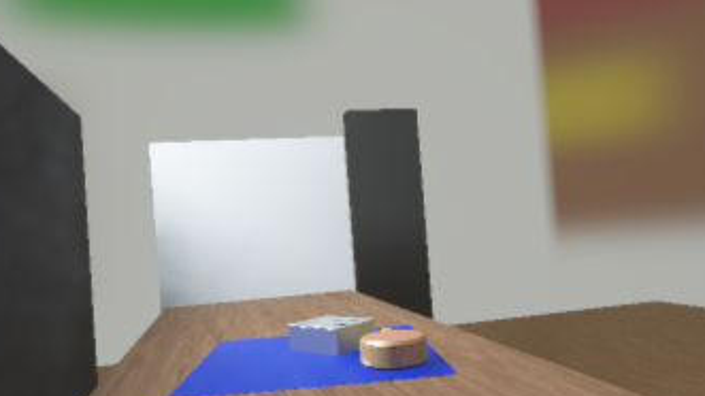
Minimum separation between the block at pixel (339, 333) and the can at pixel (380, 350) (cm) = 6
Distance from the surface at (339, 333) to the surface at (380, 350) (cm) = 12
